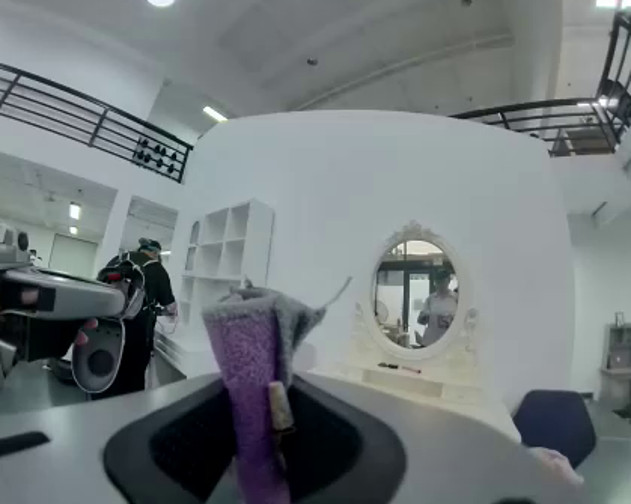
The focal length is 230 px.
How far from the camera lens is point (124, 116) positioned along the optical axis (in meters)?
2.546

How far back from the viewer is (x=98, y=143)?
222.5 centimetres

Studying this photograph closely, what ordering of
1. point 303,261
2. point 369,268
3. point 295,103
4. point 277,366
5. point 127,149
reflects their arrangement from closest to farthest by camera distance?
point 277,366 < point 369,268 < point 303,261 < point 127,149 < point 295,103

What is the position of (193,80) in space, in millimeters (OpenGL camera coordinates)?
(-2242, 3549, -3533)

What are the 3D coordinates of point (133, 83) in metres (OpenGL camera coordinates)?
(-3.059, 3.181, -2.717)

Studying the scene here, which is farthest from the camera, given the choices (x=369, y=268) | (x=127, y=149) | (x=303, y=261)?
(x=127, y=149)

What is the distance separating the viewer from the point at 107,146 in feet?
7.694

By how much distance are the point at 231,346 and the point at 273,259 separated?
1.739m

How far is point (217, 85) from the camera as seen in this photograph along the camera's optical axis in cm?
387.9

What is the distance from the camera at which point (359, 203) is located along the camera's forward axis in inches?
58.04

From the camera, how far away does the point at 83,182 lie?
6.982 ft

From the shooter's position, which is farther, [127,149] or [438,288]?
[127,149]

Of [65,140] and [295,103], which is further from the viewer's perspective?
[295,103]

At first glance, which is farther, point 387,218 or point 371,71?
point 371,71

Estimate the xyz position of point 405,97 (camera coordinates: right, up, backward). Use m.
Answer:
(1.884, 2.985, -4.033)

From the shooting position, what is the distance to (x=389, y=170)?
4.619 ft

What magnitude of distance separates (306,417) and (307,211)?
65.56 inches

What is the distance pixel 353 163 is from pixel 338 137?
1.006 feet

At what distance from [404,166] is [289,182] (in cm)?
91.6

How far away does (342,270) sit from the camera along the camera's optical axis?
1.430 m

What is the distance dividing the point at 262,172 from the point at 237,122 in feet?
4.262

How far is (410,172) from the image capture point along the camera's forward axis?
4.370 ft

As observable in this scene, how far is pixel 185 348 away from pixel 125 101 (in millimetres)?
4272
